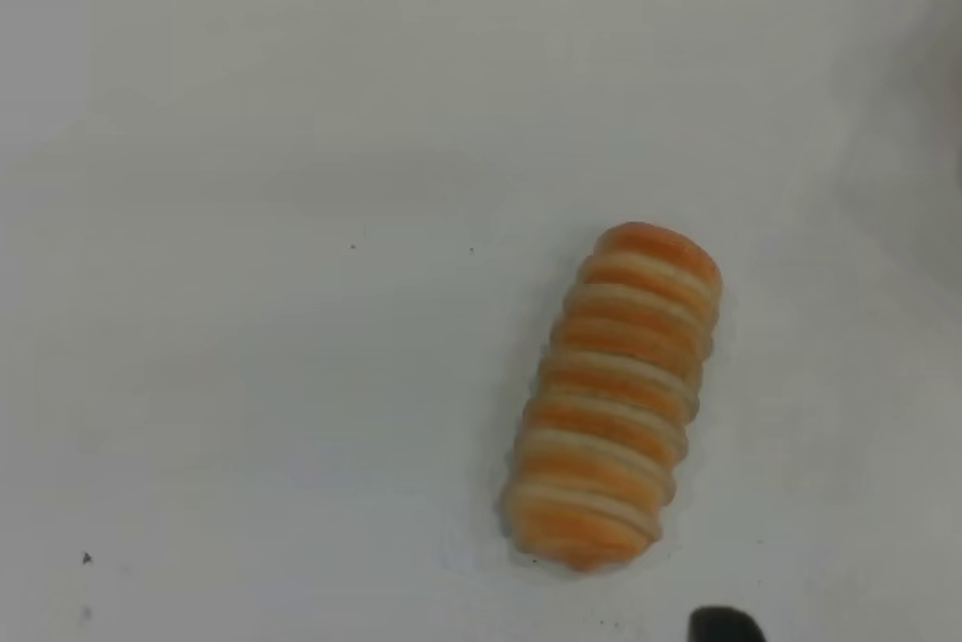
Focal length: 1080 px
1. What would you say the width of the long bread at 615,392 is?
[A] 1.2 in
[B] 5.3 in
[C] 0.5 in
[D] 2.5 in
D
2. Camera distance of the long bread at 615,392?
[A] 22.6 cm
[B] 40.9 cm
B
